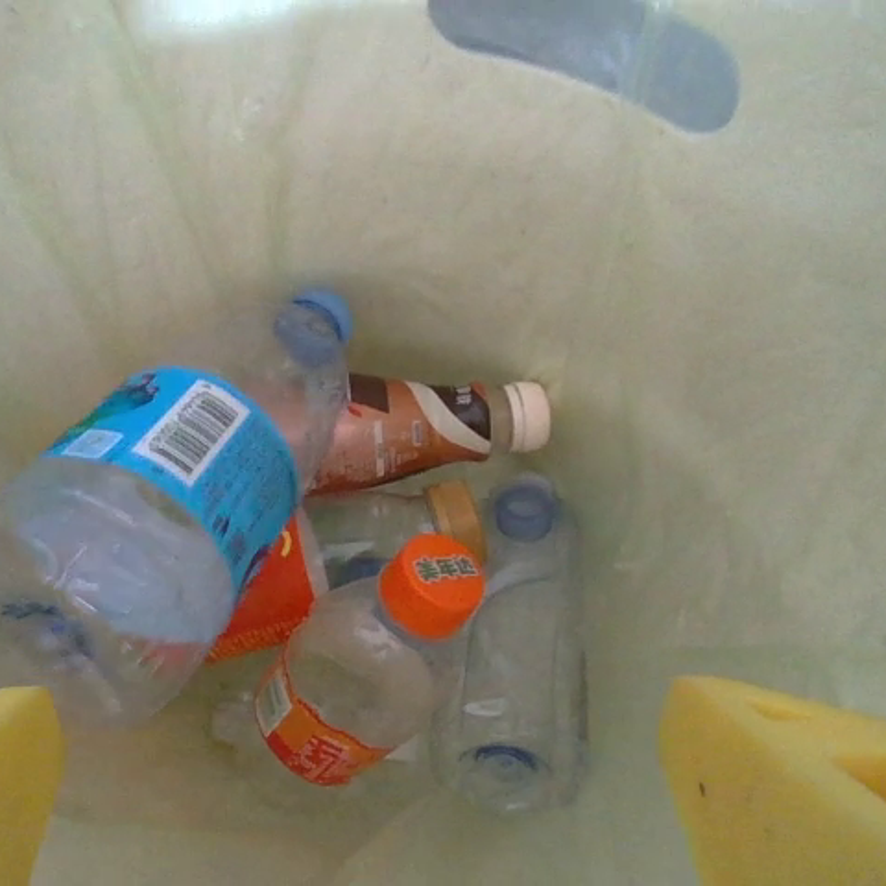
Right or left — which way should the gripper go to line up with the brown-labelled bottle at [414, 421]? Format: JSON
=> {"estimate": "right"}
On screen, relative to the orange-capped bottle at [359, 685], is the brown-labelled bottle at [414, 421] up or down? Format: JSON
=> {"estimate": "up"}
